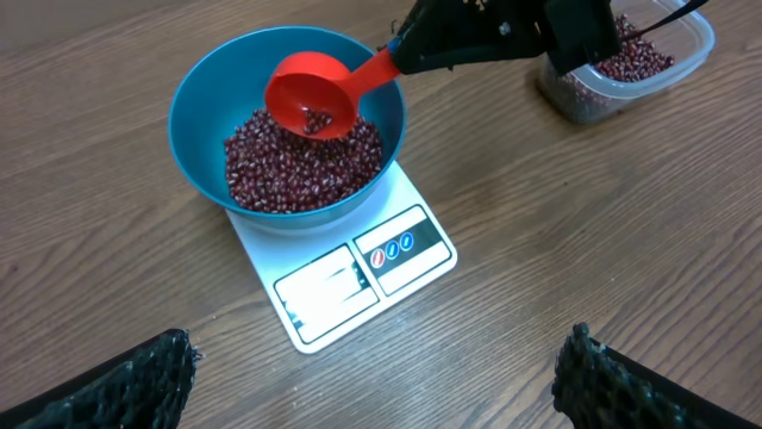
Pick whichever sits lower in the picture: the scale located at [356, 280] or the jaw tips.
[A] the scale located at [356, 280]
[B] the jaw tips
[B] the jaw tips
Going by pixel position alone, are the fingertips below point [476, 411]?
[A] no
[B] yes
[A] no
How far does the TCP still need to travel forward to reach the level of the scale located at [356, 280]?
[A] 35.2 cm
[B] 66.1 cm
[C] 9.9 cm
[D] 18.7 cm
[D] 18.7 cm
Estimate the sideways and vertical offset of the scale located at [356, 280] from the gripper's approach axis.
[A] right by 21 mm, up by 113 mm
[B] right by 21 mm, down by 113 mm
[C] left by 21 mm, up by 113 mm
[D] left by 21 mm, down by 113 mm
[D] left by 21 mm, down by 113 mm
